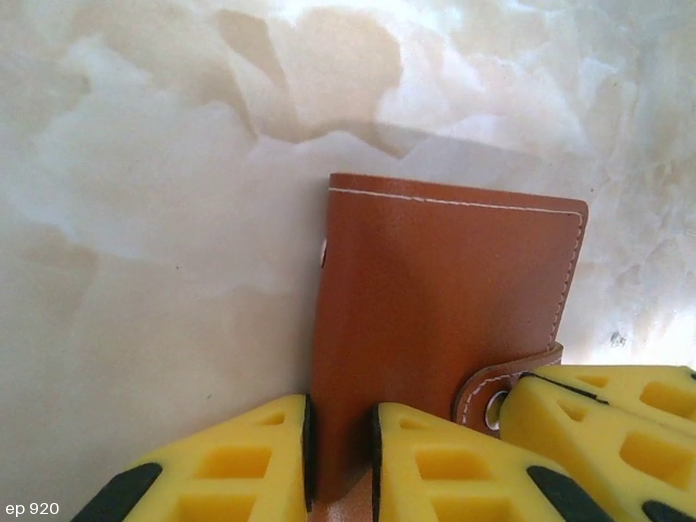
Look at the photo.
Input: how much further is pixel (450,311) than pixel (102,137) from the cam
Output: 2.8 cm behind.
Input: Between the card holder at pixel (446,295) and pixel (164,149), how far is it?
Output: approx 6.1 cm
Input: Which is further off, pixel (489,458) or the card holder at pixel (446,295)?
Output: The card holder at pixel (446,295) is the farther one.
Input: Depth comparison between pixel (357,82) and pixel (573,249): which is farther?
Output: Farther: pixel (573,249)
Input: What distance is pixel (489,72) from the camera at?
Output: Approximately 10.7 cm.
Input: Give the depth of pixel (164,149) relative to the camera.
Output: Roughly 7.0 cm.
